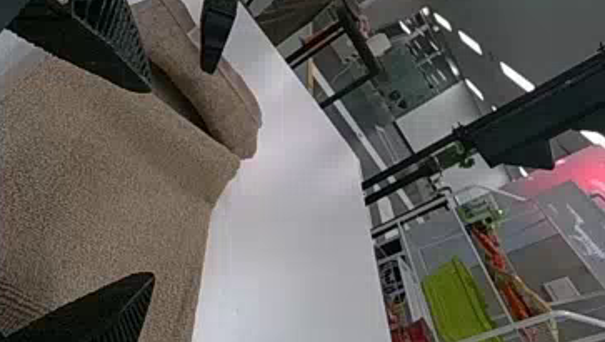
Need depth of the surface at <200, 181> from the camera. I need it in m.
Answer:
The depth is 0.30 metres.
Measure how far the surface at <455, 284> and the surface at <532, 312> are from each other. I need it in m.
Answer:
approx 0.29 metres
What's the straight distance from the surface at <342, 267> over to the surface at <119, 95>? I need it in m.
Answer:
I'd say 0.38 metres.
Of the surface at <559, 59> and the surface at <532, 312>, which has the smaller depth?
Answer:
The surface at <532, 312>.
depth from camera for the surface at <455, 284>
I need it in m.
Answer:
Around 1.51 metres.
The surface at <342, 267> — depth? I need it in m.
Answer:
Roughly 0.53 metres.
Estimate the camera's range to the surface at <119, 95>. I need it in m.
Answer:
0.27 metres, roughly.
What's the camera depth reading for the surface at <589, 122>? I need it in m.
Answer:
The camera is 1.88 metres from the surface at <589, 122>.
